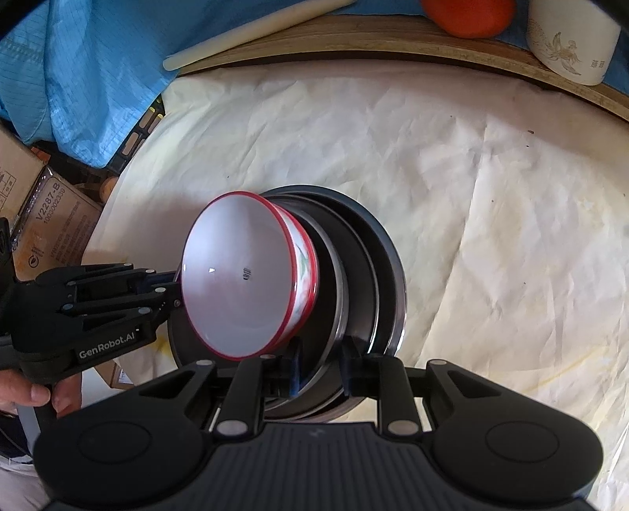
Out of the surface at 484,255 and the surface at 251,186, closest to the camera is the surface at 484,255.
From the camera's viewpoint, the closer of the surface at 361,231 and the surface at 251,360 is the surface at 251,360.
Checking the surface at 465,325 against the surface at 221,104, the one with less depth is the surface at 465,325.
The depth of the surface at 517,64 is 12.3 centimetres.
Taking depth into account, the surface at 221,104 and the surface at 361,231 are 27.0 centimetres apart.
